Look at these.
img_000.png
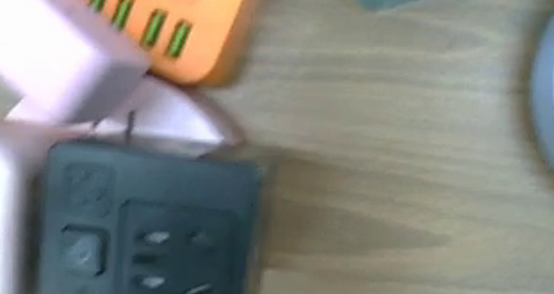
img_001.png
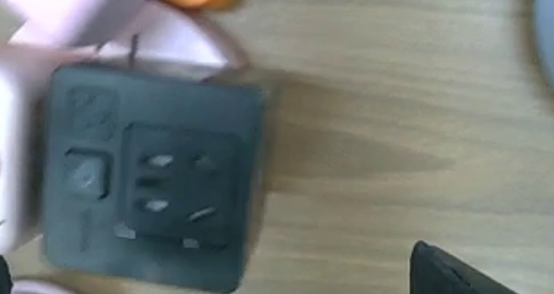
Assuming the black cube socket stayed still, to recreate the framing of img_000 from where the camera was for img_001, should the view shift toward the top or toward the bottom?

toward the top

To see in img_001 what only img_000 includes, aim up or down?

up

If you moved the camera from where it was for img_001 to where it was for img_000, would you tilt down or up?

up

